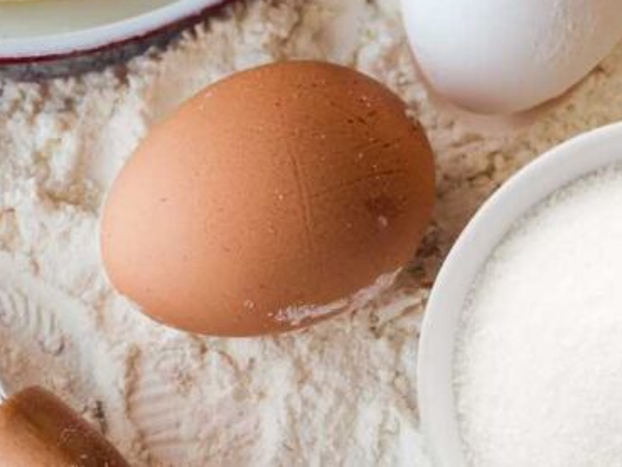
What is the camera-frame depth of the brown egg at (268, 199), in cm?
66.6
